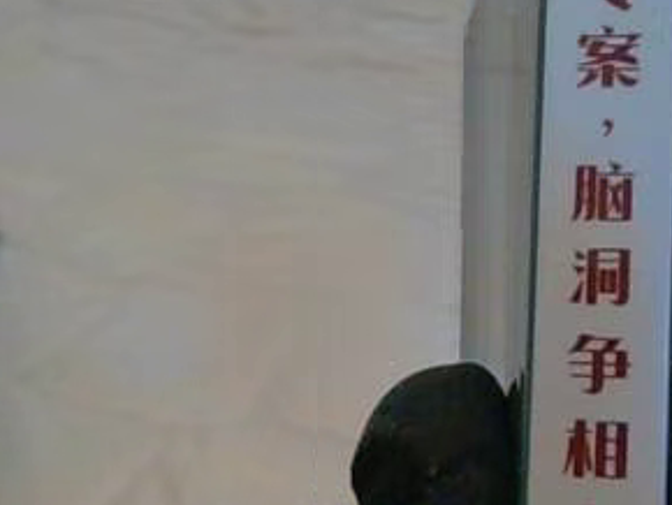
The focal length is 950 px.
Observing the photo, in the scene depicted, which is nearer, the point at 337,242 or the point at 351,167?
the point at 337,242

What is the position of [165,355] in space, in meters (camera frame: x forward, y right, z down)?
(0.437, -0.075, 0.048)

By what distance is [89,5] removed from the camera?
90.2 centimetres

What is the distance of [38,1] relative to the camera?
922 millimetres

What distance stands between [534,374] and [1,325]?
452 millimetres

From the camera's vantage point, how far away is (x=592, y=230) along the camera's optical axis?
2.62 inches

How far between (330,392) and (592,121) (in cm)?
34.6

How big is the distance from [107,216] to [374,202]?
153 mm

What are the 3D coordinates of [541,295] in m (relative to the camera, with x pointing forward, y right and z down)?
(0.066, 0.015, 0.003)

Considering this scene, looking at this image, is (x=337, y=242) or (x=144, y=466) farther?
(x=337, y=242)

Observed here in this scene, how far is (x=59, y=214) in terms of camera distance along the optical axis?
57.8 cm

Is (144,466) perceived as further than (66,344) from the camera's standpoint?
No

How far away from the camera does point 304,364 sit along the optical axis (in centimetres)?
42.4

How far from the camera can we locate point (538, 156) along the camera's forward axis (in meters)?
0.069

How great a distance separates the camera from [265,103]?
69.5cm

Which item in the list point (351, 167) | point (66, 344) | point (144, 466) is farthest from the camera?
point (351, 167)

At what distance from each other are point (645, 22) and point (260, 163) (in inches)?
21.60

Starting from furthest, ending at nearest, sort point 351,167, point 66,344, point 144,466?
1. point 351,167
2. point 66,344
3. point 144,466

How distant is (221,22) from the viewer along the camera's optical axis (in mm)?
852

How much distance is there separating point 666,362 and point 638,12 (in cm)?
2.6

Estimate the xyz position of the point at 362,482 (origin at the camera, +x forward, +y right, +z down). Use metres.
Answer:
(0.080, 0.002, 0.020)

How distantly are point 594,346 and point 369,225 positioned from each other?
0.468 meters

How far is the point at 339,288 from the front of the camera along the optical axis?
1.566ft
